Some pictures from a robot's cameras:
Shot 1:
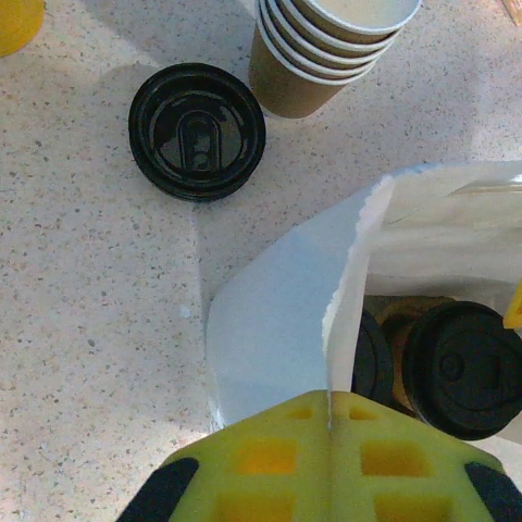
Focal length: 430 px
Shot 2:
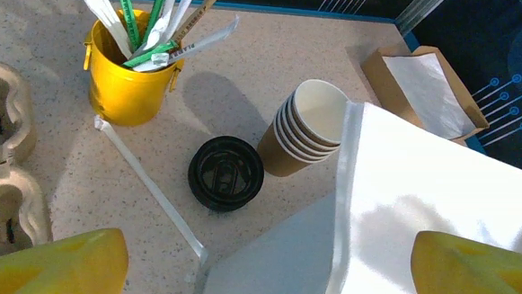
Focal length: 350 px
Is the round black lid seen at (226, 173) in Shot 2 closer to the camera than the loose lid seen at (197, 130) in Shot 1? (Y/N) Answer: N.
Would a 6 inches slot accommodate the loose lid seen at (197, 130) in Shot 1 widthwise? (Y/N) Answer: Y.
